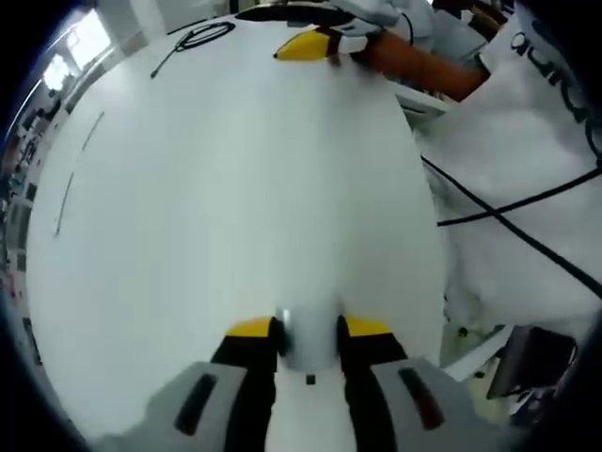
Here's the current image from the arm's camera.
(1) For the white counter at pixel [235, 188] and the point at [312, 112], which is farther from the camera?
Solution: The point at [312, 112]
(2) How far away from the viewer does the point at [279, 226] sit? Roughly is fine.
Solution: 0.15 metres
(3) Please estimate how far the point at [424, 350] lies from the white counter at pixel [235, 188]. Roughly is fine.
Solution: 0.22 metres
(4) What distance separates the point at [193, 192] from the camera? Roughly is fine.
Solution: 0.16 metres
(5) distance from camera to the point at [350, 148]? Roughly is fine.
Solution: 0.17 metres
